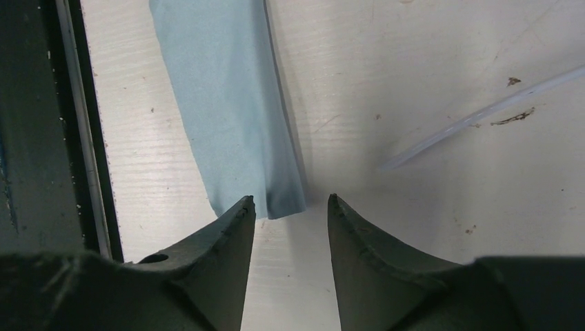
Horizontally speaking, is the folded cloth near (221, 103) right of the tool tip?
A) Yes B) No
B
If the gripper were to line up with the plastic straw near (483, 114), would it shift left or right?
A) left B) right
B
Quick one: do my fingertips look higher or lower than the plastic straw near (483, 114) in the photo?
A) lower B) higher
A
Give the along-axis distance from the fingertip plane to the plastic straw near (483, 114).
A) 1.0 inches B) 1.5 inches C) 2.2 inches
A
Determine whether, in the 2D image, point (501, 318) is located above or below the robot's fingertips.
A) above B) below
B
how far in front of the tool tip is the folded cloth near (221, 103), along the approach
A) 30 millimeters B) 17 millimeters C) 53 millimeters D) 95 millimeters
C
